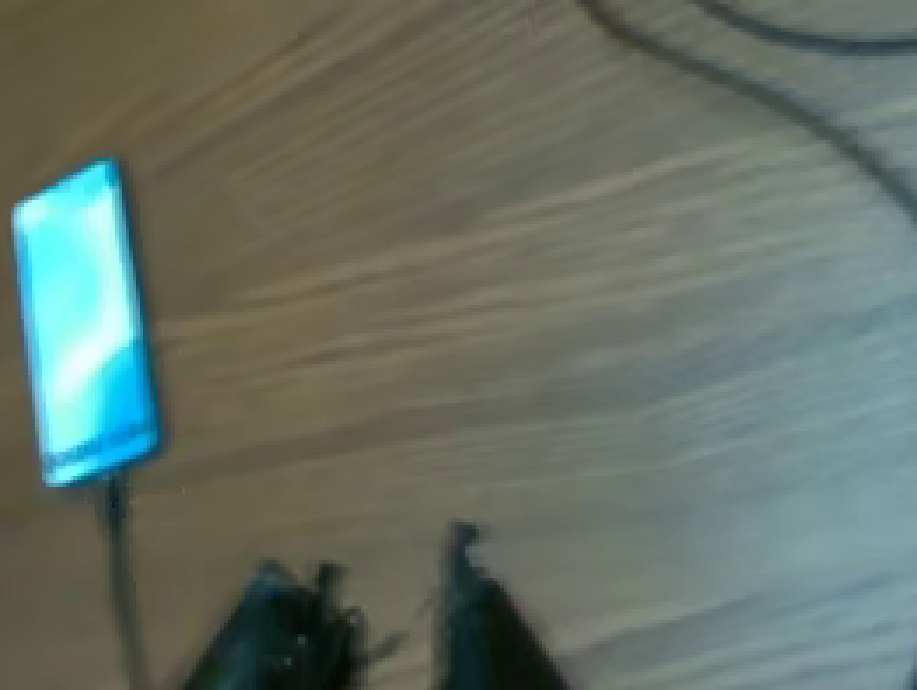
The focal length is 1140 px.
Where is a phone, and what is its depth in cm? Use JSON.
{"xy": [96, 394], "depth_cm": 56.3}
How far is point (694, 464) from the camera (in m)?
0.42
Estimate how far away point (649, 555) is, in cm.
41.8
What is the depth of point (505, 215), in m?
0.48
